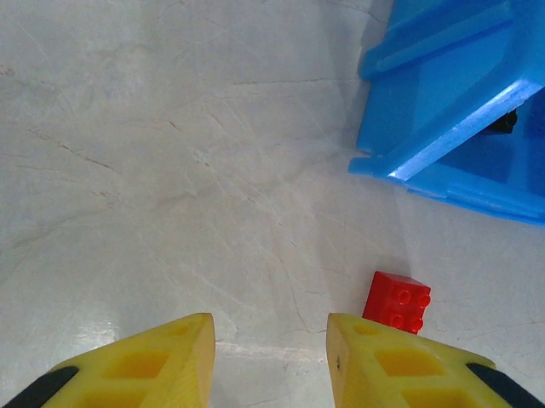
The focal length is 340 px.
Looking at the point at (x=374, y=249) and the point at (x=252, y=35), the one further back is the point at (x=374, y=249).
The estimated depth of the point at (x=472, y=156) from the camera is 9.1 in.
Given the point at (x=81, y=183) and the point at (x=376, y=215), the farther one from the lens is the point at (x=376, y=215).
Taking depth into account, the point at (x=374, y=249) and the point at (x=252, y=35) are 6.0 in apart.
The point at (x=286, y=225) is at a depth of 8.0 in.
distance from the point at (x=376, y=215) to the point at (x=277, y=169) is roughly 3.0 in
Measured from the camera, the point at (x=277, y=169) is 7.8 in away.
